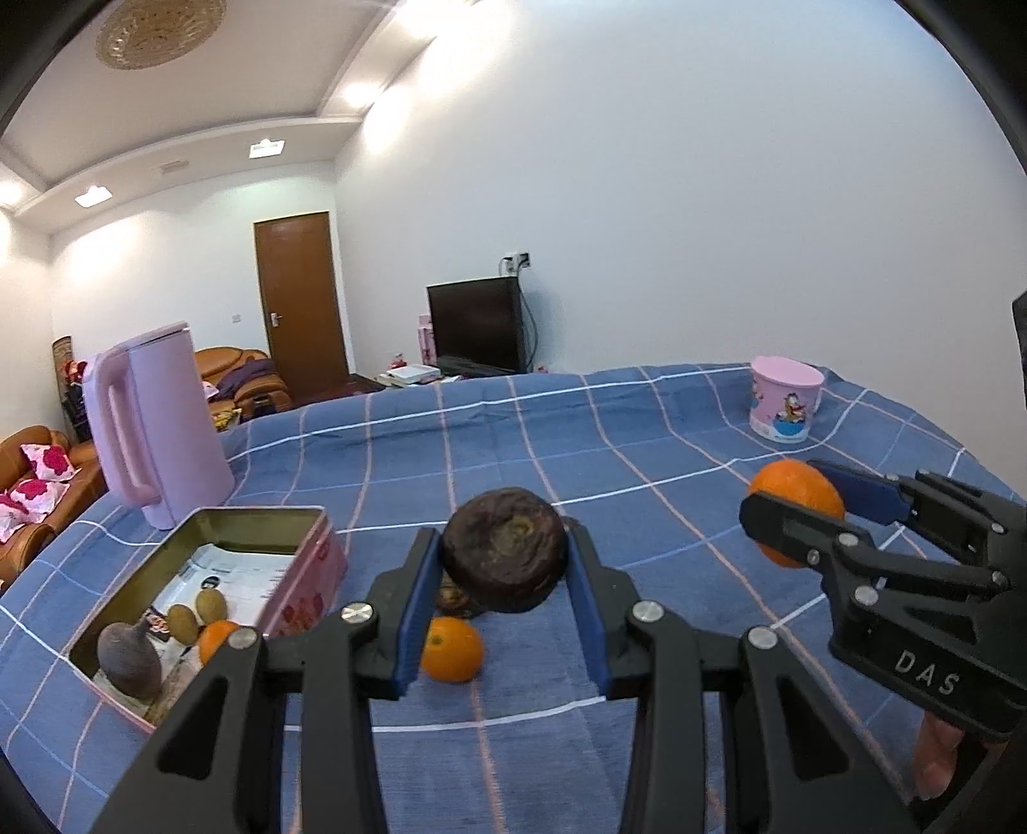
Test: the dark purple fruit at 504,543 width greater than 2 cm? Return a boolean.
True
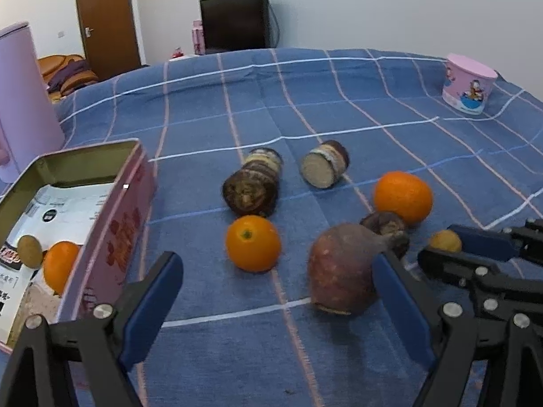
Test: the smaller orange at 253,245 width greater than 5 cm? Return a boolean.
False
